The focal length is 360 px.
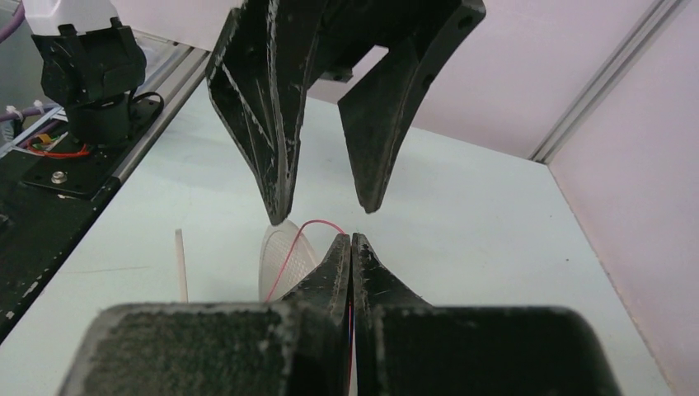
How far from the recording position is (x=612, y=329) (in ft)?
1.574

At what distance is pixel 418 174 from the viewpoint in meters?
0.599

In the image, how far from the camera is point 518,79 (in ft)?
2.283

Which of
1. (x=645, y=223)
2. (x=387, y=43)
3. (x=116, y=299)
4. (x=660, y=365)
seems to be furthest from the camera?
(x=645, y=223)

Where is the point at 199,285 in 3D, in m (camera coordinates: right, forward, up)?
(-0.156, 0.360, -0.088)

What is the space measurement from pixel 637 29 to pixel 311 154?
1.996ft

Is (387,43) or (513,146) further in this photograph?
(513,146)

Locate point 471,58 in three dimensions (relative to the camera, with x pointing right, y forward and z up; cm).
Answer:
(22.8, 67.4, 27.0)

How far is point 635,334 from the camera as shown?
1.595ft

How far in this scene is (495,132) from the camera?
0.779 meters

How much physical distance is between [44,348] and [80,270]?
0.074 m

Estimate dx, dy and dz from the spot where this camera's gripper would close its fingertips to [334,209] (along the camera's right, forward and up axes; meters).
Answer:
(-0.024, 0.337, 0.003)

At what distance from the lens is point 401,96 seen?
0.599ft

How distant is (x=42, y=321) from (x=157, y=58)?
0.477 m

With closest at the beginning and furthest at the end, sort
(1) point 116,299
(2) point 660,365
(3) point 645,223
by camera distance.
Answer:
1. (1) point 116,299
2. (2) point 660,365
3. (3) point 645,223

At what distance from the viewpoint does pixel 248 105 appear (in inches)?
6.53

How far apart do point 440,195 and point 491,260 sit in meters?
0.130

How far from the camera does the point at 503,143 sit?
800mm

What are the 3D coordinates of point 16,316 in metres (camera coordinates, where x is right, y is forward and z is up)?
(-0.285, 0.298, -0.099)

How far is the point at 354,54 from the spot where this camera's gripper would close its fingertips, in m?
0.102

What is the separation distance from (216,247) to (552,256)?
492 millimetres

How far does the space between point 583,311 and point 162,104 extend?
650mm

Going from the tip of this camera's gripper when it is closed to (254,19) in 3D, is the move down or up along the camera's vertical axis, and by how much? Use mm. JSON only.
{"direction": "up", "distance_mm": 89}

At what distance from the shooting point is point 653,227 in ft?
1.733

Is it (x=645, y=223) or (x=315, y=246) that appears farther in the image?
(x=645, y=223)

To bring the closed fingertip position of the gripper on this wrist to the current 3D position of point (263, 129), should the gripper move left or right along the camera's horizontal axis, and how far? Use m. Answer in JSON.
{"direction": "left", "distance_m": 0.041}

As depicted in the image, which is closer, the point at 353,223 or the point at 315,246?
the point at 315,246
